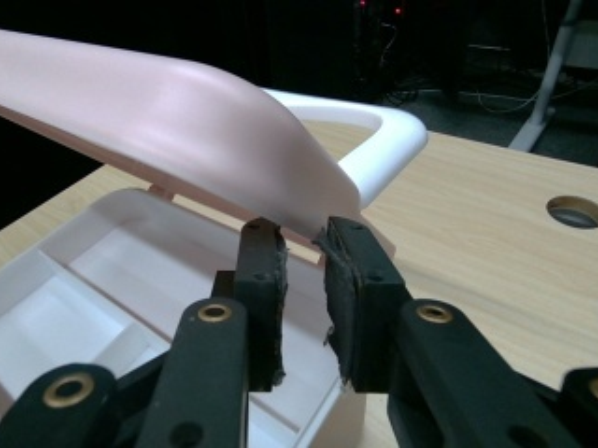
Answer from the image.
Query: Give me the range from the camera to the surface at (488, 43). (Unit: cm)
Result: approx. 197.5 centimeters
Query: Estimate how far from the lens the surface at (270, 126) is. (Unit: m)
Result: approx. 0.089 meters
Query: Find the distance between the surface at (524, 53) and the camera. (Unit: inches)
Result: approx. 73.6 inches
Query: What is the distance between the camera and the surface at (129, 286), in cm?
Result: approx. 25.5 centimeters
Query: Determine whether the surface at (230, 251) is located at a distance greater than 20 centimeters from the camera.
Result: yes
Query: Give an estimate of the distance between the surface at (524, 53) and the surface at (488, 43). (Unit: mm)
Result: approx. 174 millimeters
